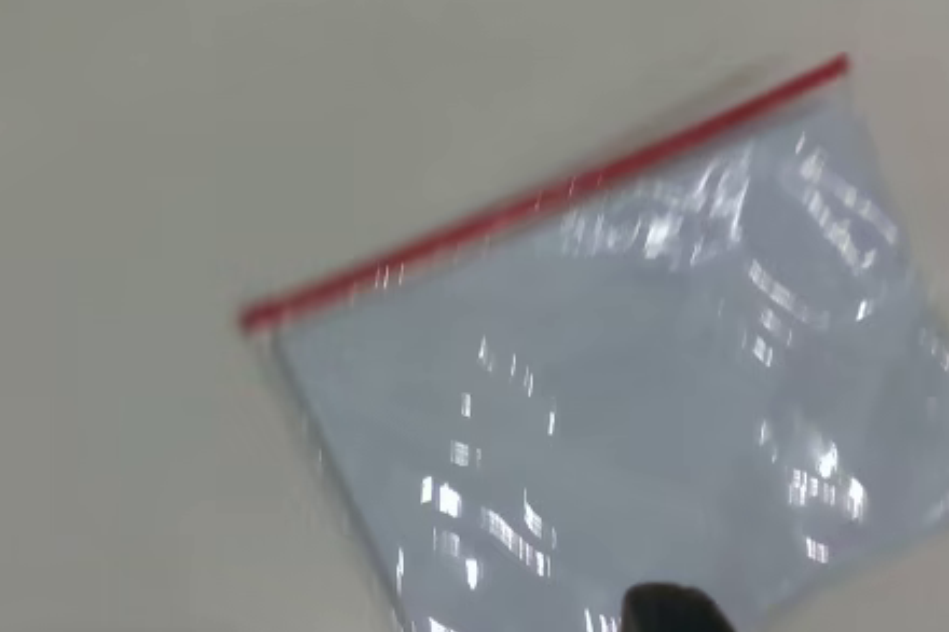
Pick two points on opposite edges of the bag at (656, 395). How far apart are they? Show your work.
Physical size ~ 27.6 cm
Opposite edges: (356, 533), (917, 276)
Apparent size = sqrt((917 - 356)**2 + (533 - 276)**2) = 617 px
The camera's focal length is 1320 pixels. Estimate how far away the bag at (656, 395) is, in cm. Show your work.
Distance from the camera = focal length * physical size / apparent size = 1320 * 27.6 / 617 = 59.0 cm
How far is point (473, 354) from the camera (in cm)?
55.4
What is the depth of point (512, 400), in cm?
55.2
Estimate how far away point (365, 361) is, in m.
0.547
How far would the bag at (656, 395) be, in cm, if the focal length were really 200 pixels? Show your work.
Distance from the camera = focal length * physical size / apparent size = 200 * 27.6 / 617 = 8.9 cm
